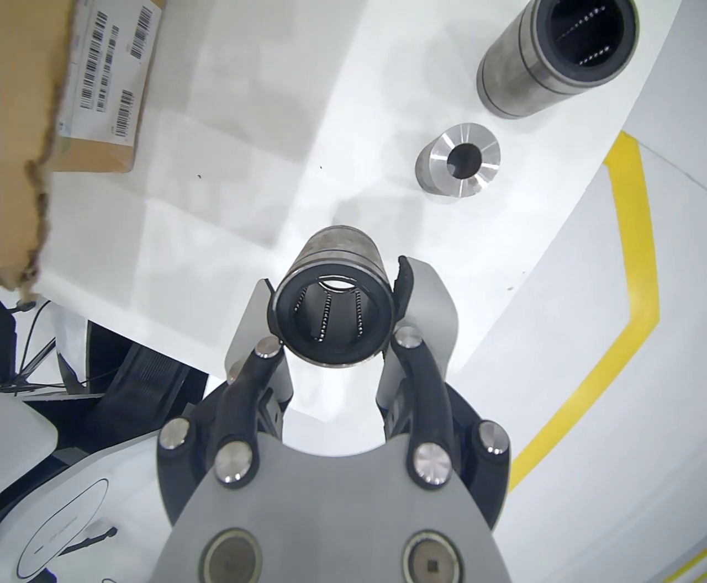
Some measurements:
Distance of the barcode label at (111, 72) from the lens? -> About 15.5 centimeters.
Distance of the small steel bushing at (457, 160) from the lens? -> About 14.3 centimeters.
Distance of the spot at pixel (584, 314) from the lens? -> About 79.1 centimeters.
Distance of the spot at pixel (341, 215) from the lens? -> About 20.6 centimeters.
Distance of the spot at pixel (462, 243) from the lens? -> About 20.0 centimeters.
